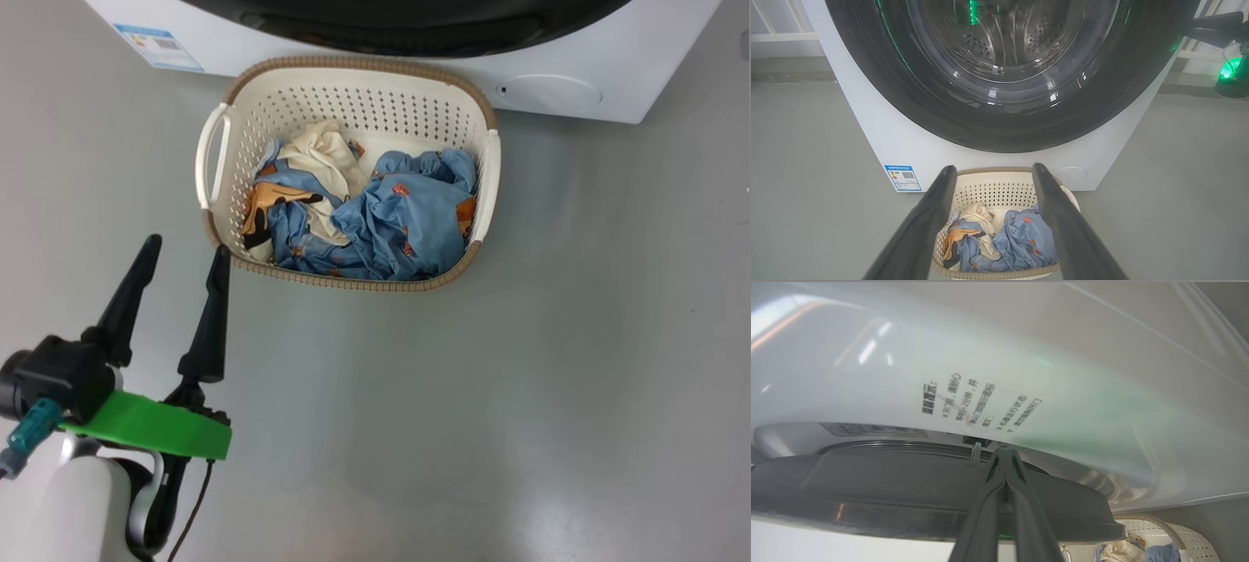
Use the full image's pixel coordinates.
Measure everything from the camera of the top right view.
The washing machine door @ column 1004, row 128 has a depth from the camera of 36.2 centimeters.
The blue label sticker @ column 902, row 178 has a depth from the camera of 49.4 centimeters.
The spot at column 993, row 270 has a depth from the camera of 38.4 centimeters.
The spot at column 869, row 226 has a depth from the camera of 47.5 centimeters.
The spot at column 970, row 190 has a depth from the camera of 49.1 centimeters.
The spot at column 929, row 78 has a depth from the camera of 31.5 centimeters.
